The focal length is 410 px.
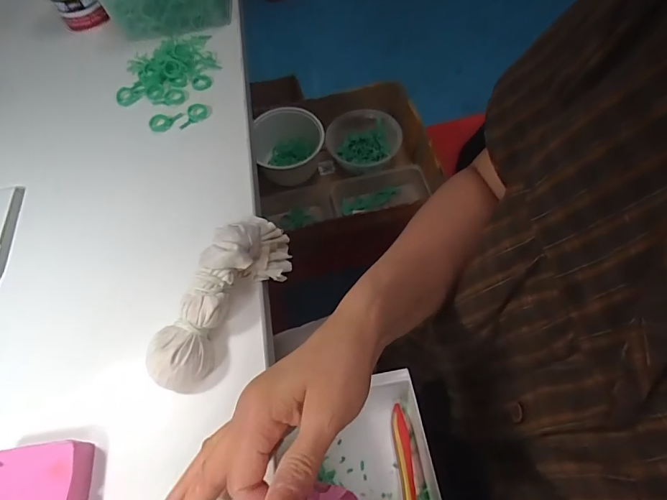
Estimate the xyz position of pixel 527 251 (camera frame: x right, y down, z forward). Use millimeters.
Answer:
(108, 1, 228)

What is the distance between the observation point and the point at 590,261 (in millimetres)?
204

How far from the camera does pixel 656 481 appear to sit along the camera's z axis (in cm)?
17.6

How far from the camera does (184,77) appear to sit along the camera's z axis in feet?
1.72

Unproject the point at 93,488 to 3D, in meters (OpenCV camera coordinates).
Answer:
(-0.178, 0.177, 0.304)

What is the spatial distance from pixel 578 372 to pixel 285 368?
6.06 inches

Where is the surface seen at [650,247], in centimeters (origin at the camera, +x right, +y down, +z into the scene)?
(13.7, -0.1, 17.6)

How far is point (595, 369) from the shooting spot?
0.671ft

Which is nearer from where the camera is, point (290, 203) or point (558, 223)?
point (558, 223)

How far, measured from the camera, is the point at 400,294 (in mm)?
274

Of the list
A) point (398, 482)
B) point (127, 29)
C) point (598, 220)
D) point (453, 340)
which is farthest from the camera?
point (127, 29)

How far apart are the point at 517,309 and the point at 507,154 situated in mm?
111

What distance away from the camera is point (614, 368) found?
0.20 metres

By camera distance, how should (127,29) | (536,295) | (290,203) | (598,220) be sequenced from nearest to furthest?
(598,220)
(536,295)
(127,29)
(290,203)

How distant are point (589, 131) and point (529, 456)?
0.618 feet

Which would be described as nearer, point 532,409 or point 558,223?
point 558,223

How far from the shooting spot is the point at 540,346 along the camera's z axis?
23.8 cm

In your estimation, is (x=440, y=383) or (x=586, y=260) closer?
(x=586, y=260)

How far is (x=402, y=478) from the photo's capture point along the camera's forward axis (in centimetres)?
38.7

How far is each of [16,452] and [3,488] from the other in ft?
0.08

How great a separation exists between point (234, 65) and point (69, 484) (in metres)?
0.48

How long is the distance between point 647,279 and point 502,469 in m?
0.17

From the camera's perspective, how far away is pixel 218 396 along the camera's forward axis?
0.34 metres
